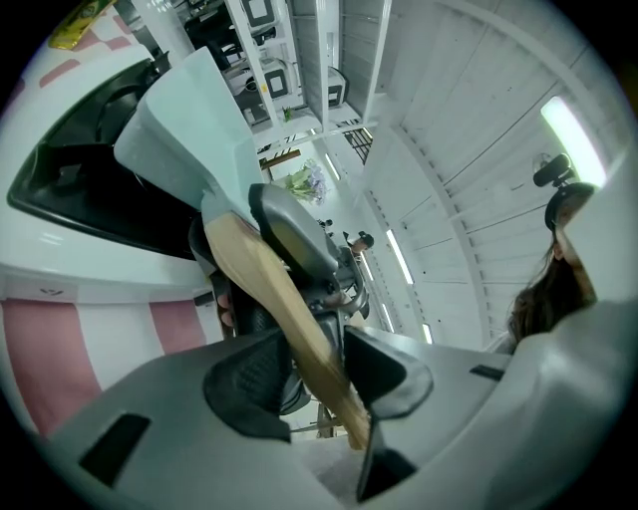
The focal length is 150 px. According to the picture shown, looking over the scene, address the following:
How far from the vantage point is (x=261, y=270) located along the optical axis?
9.4 centimetres

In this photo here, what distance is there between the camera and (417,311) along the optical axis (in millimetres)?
3399

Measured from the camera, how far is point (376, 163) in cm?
279.7

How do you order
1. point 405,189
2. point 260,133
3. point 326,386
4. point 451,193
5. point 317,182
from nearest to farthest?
point 326,386 → point 317,182 → point 260,133 → point 451,193 → point 405,189

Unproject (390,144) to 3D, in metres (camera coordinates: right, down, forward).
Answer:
(1.315, -2.006, 2.237)

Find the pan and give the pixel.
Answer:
(190,130)

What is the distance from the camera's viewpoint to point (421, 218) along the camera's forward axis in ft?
7.878

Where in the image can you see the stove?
(91,270)

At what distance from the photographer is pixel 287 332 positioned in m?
0.098

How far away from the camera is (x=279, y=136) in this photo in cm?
105.6

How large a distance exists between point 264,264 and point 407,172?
9.968 ft

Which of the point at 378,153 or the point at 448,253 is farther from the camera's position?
the point at 378,153

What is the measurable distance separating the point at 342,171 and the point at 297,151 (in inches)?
57.22

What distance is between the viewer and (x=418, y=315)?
338.0 centimetres

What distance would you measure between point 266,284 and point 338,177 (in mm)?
5048

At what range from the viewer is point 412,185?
2268 mm

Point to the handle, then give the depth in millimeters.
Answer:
[290,320], 97 millimeters

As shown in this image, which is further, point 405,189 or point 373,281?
point 373,281

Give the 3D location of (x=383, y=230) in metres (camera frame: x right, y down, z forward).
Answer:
(1.677, -0.619, 3.675)

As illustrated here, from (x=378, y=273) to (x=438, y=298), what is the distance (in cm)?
227.2
